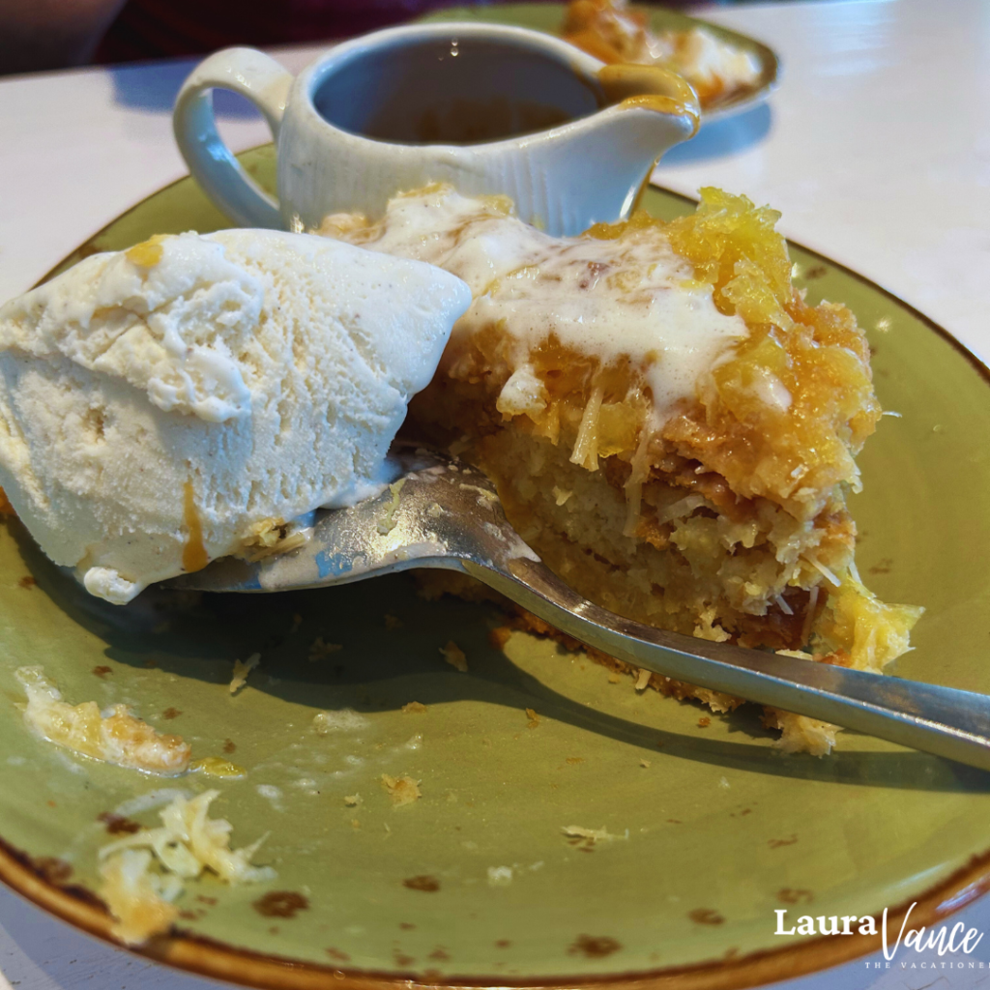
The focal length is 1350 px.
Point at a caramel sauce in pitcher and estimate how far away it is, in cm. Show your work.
Pixel: (482, 93)
Opposite edges: (313, 96), (690, 87)
Size in pixels = √((690 − 313)² + (96 − 87)²) = 377 px
Physical size ≈ 8.3 cm
Distance from the camera = focal length × physical size ÷ size in pixels = 1350 × 8.3 ÷ 377 = 29.7 cm
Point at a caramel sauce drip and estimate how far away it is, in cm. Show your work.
Pixel: (650, 90)
Opposite edges: (598, 74), (700, 108)
Size in pixels = √((700 − 598)² + (108 − 74)²) = 108 px
Physical size ≈ 2.2 cm
Distance from the camera = focal length × physical size ÷ size in pixels = 1350 × 2.2 ÷ 108 = 27.5 cm
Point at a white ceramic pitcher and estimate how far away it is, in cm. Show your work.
Pixel: (416, 115)
Opposite edges: (178, 131), (697, 123)
Size in pixels = √((697 − 178)² + (131 − 123)²) = 519 px
Physical size ≈ 10.9 cm
Distance from the camera = focal length × physical size ÷ size in pixels = 1350 × 10.9 ÷ 519 = 28.4 cm
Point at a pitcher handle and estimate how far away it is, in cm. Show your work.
Pixel: (210, 142)
Opposite edges: (228, 49), (236, 221)
Size in pixels = √((236 − 228)² + (221 − 49)²) = 172 px
Physical size ≈ 3.7 cm
Distance from the camera = focal length × physical size ÷ size in pixels = 1350 × 3.7 ÷ 172 = 29.0 cm
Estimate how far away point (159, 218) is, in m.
0.32
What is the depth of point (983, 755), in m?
0.21
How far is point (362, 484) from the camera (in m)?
0.24
